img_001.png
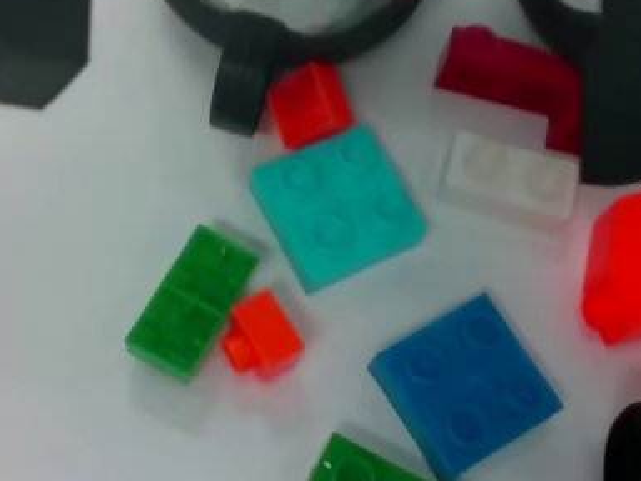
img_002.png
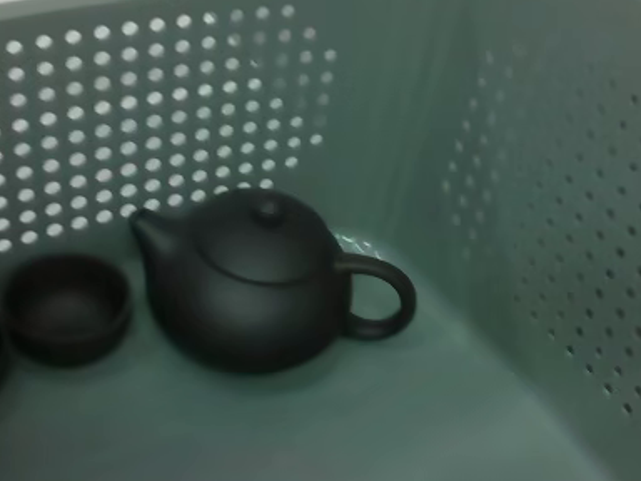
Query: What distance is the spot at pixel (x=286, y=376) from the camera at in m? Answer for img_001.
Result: 0.23
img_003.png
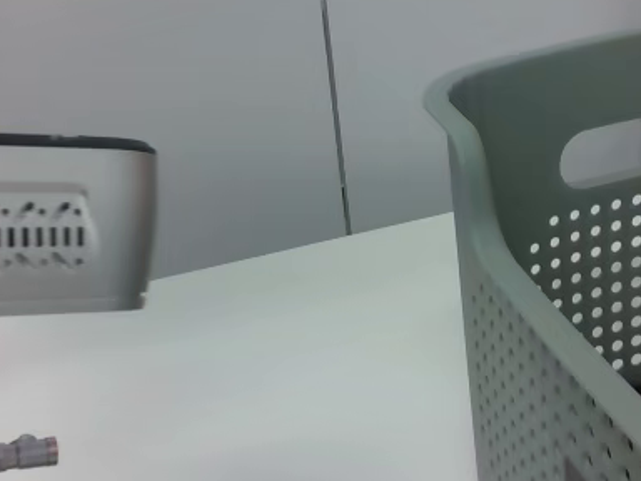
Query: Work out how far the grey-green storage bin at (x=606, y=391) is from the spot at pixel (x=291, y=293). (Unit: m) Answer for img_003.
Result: 0.40
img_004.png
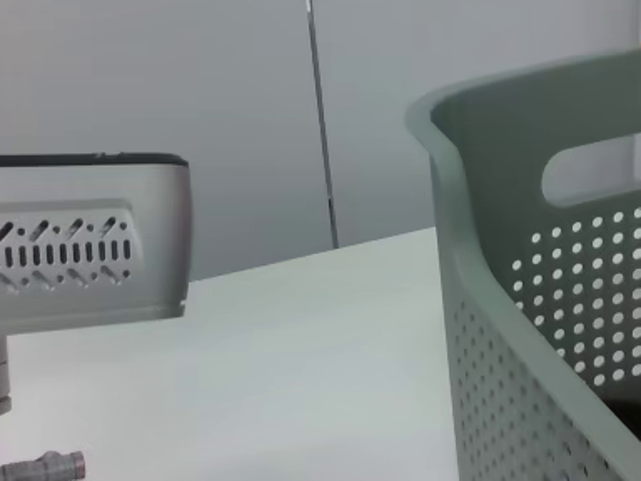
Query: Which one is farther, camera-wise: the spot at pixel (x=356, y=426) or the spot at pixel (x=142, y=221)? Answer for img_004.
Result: spot at pixel (x=356, y=426)
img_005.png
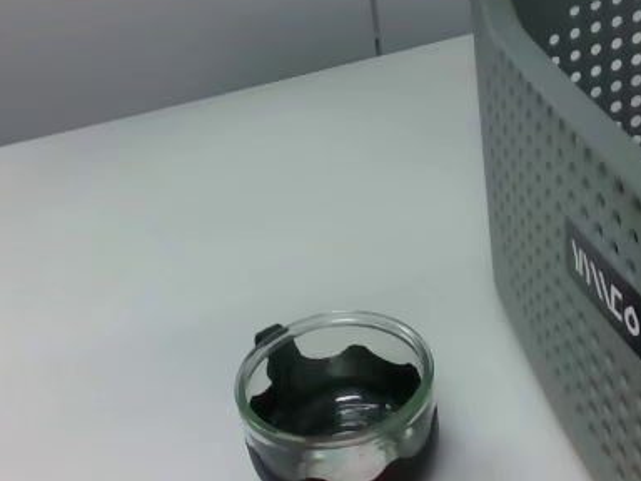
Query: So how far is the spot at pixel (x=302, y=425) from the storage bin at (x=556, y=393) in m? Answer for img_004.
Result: 0.28
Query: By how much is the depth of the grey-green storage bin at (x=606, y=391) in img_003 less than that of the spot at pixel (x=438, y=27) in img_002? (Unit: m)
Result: 0.12
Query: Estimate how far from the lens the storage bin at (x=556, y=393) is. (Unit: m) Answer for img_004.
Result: 0.28
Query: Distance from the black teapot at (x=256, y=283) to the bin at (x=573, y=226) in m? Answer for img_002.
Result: 0.12
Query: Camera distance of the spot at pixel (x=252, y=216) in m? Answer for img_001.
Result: 0.24
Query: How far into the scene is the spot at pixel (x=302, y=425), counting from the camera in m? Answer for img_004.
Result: 0.54
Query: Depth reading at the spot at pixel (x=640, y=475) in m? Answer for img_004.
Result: 0.24
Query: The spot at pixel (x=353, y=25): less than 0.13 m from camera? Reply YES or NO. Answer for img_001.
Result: NO
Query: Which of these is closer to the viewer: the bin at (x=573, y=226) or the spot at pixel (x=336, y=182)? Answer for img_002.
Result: bin at (x=573, y=226)
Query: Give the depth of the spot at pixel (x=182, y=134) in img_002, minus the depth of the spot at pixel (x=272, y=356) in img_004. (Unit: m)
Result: -0.21
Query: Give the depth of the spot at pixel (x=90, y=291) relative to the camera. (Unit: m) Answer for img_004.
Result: 0.29
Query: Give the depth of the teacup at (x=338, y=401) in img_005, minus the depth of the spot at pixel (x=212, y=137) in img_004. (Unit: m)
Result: -0.35
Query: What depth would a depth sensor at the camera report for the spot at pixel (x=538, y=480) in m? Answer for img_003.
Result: 0.34
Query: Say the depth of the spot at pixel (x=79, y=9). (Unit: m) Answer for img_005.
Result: 0.77
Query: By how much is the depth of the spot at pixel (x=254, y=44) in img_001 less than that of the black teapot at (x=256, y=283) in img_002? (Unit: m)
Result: 0.14
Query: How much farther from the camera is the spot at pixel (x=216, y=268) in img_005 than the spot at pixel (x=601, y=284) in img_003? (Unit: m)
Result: 0.07
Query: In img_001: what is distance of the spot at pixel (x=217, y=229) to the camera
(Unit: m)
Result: 0.24
